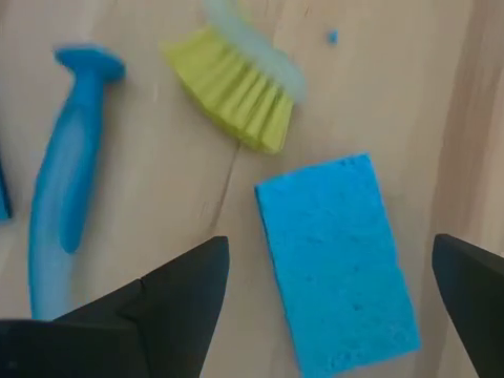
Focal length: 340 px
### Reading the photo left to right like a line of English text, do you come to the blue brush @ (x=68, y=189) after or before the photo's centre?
before

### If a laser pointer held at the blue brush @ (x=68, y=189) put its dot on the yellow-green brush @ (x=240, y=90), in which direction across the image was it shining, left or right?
right

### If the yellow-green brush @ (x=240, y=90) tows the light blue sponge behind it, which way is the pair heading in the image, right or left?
left

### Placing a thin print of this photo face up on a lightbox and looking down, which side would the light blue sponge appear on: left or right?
right

